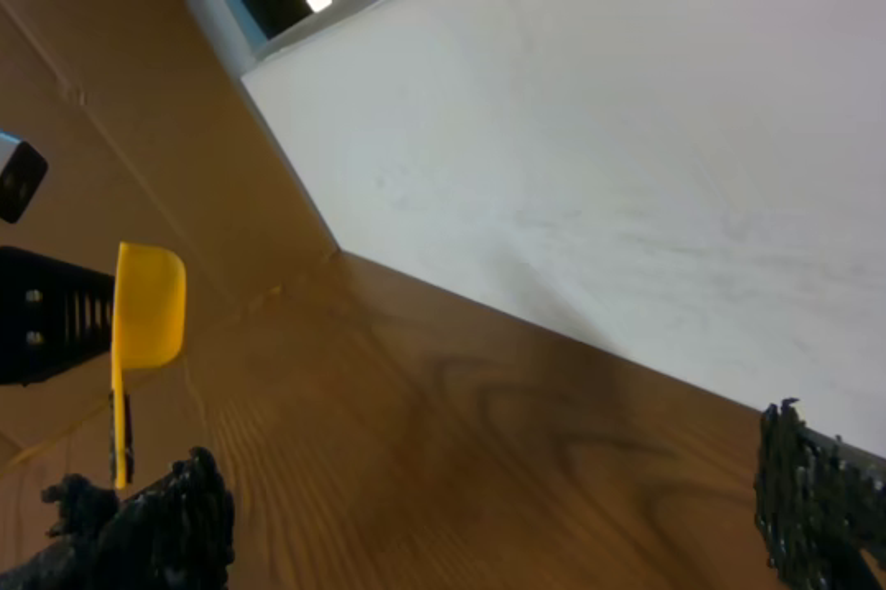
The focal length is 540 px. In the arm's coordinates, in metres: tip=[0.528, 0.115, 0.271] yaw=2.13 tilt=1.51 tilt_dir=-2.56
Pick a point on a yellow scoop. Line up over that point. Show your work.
Yellow scoop: at (150, 271)
Going straight down, the gripper lands: below the picture
Offset right in the picture ≈ -0.165 m
Offset up in the picture ≈ 0.168 m
Picture right, in the arm's axes = (cos(yaw), sin(yaw)) = (cos(2.13), sin(2.13)) = (-0.531, 0.848)
Picture up, in the arm's axes = (-sin(yaw), cos(yaw)) = (-0.848, -0.531)
Move = offset right × picture right + offset up × picture up = -0.165 × (-0.531, 0.848) + 0.168 × (-0.848, -0.531) = (-0.055, -0.229) m
Goal = tip + move = (0.528, 0.115) + (-0.055, -0.229) = (0.473, -0.114) m
Length of the move = √((-0.055)² + (-0.229)²) = 0.236 m
Lined up before moving (within 0.02 m)? 0.236 ≥ 0.02, so no
